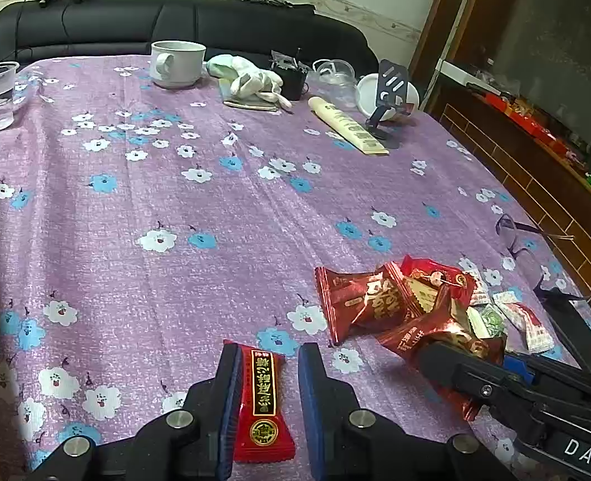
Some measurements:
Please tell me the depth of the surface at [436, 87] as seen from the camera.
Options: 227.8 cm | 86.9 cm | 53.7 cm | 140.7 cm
140.7 cm
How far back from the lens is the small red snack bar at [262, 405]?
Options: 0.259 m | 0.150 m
0.150 m
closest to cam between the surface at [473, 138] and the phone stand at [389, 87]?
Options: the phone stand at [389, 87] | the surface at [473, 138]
the phone stand at [389, 87]
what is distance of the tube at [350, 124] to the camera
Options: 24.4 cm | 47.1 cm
47.1 cm
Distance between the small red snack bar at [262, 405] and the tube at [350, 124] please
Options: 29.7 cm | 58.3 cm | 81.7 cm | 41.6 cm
41.6 cm
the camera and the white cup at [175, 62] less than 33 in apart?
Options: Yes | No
Yes
